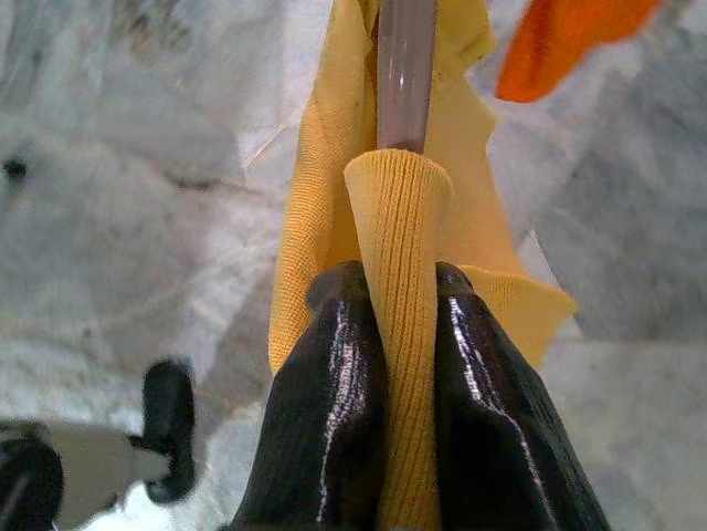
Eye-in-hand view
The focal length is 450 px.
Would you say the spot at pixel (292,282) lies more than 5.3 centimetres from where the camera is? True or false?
True.
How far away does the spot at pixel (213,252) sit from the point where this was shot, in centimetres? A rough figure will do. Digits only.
68
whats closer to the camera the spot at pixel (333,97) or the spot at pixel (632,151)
spot at pixel (333,97)
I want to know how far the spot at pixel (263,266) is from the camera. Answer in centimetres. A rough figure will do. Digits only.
68
